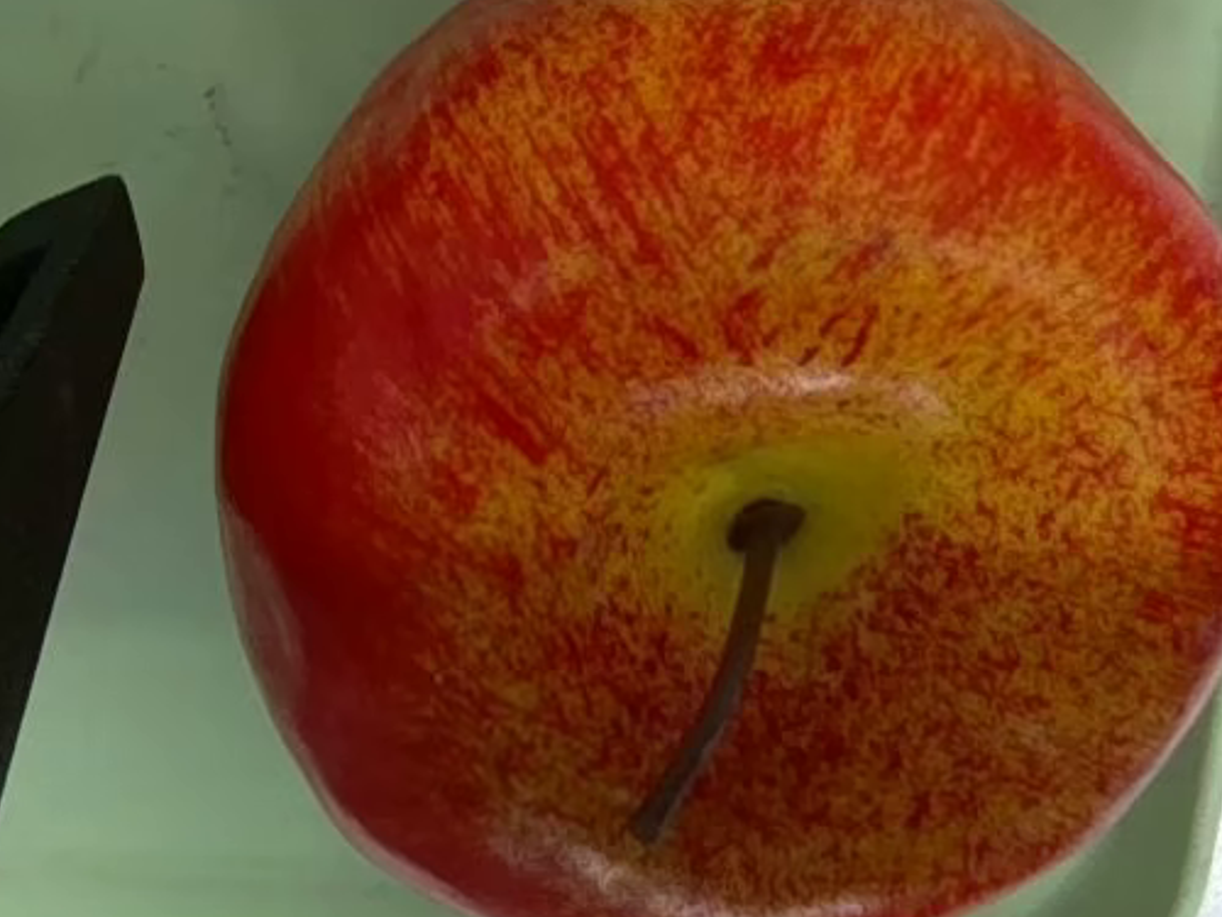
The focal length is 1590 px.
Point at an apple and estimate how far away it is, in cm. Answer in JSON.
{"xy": [744, 404], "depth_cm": 9.8}
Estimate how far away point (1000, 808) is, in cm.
10.6
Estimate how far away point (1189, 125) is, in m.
0.16
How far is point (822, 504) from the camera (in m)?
0.10
